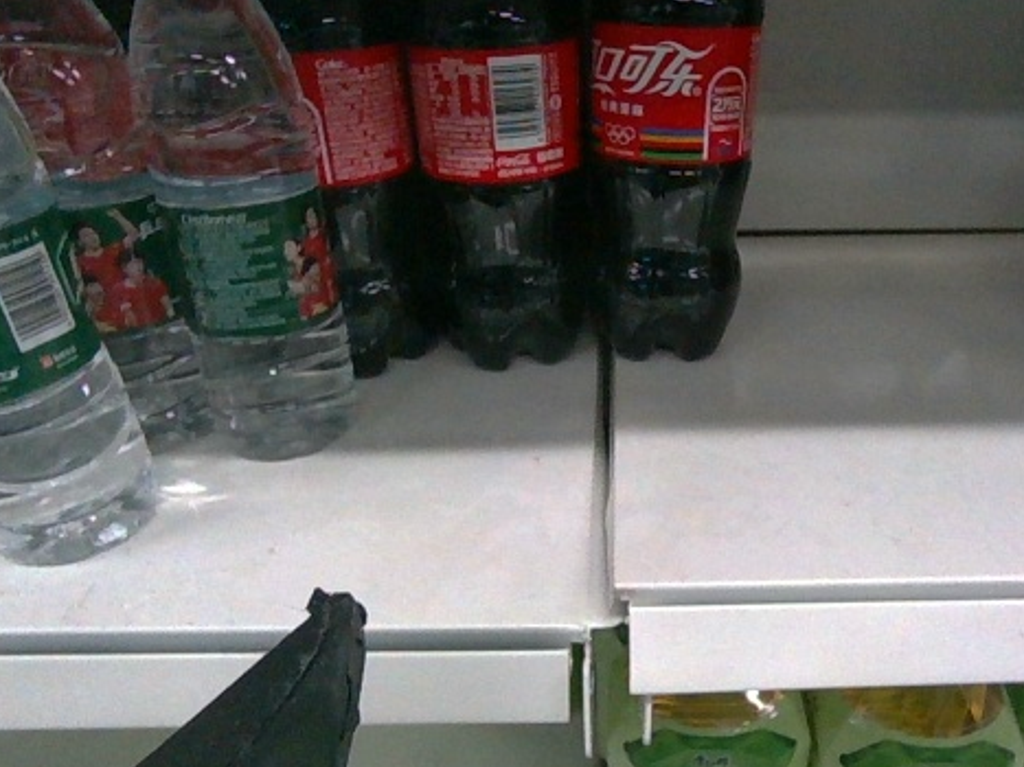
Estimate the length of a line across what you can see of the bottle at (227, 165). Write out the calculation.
Physical size: about 5.9 cm
Opposite edges: (153, 178), (315, 150)
Size in the image = sqrt((315 - 153)^2 + (178 - 150)^2) = 164 px
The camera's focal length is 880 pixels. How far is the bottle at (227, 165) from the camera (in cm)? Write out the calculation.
Depth = focal length * physical size / size in the image = 880 * 5.9 / 164 = 31.7 cm
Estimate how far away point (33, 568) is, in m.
0.325
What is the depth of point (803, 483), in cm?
35.9
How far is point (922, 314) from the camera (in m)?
0.501
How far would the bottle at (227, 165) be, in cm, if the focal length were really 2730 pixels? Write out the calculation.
Depth = focal length * physical size / size in the image = 2730 * 5.9 / 164 = 98.2 cm
